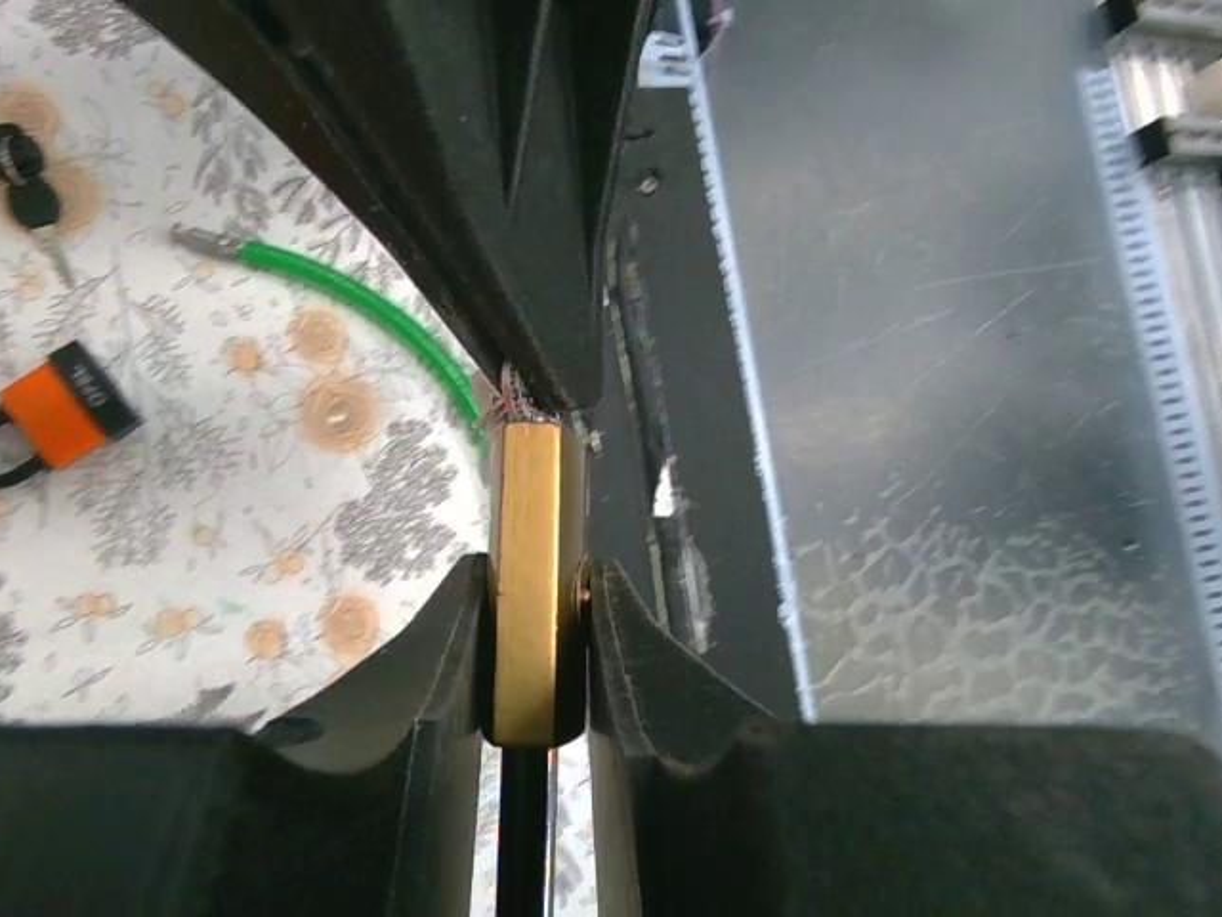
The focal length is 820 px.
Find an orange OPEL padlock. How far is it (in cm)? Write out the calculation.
Location: (62, 402)
Edges: (9, 385), (66, 465)
Apparent span = √((66 - 9)² + (465 - 385)²) = 98 px
Physical span ≈ 4.2 cm
Distance = focal length × physical span / apparent span = 820 × 4.2 / 98 = 35.1 cm
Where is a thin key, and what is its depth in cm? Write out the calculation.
Location: (33, 201)
Edges: (24, 184), (74, 283)
Apparent span = √((74 - 24)² + (283 - 184)²) = 111 px
Physical span ≈ 5.0 cm
Distance = focal length × physical span / apparent span = 820 × 5.0 / 111 = 36.9 cm
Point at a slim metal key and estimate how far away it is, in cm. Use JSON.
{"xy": [4, 157], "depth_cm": 37.4}
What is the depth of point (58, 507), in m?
0.373
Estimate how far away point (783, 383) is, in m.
0.500
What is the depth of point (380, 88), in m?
0.110
